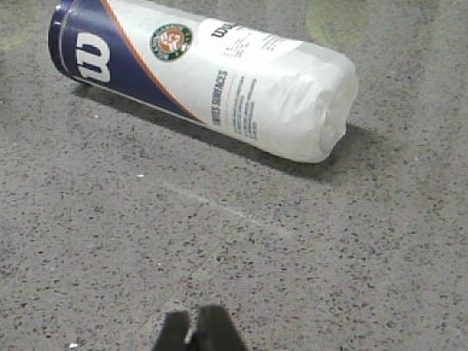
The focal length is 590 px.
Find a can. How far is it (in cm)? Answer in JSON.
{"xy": [205, 71], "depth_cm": 37.7}
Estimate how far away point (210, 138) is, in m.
0.422
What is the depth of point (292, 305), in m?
0.310
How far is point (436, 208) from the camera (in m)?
0.367
